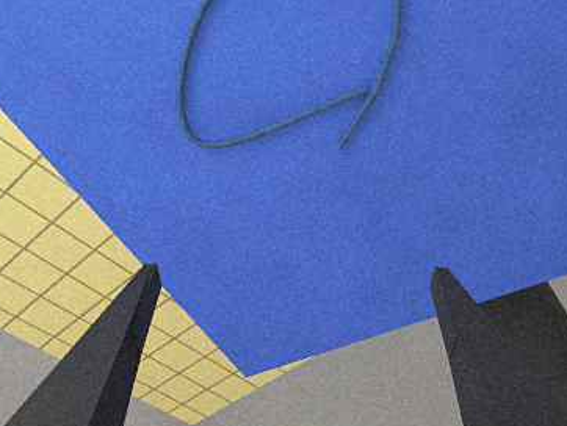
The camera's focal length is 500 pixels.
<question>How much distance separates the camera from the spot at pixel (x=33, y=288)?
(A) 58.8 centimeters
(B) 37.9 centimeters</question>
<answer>B</answer>
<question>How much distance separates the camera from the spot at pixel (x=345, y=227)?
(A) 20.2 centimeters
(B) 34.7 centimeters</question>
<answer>B</answer>
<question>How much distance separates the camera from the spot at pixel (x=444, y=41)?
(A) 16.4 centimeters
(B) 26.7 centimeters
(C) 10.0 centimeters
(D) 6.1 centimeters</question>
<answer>B</answer>
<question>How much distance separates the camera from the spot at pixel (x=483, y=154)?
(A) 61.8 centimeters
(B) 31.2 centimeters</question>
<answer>B</answer>
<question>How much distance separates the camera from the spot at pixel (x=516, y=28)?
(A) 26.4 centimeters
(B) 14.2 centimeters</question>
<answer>A</answer>
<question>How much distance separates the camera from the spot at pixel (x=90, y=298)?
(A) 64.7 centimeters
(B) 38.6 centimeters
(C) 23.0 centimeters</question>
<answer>B</answer>
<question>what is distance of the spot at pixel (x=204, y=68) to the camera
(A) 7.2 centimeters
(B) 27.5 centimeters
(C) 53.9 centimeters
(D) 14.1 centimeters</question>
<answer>B</answer>
